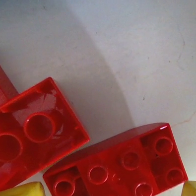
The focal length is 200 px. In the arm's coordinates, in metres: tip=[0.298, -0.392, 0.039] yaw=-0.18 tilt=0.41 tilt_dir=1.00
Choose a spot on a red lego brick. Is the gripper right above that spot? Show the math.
Red lego brick: at (117, 176)
Where the gripper would land: (113, 191)
Gap right in the image ~ 0.002 m
Gap up in the image ~ 0.008 m
Image right, in the arm's axes = (cos(yaw), sin(yaw)) = (cos(-0.18), sin(-0.18)) = (0.984, -0.179)
Image up, in the arm's axes = (-sin(yaw), cos(yaw)) = (0.179, 0.984)
Move = gap right * image right + gap up * image up = 0.002 * (0.984, -0.179) + 0.008 * (0.179, 0.984) = (0.003, 0.008) m
Target = tip + move = (0.298, -0.392) + (0.003, 0.008) = (0.301, -0.384) m
Length of the move = sqrt(0.003**2 + 0.008**2) = 0.009 m
Lined up (within 0.02 m)? 0.009 < 0.02, so yes
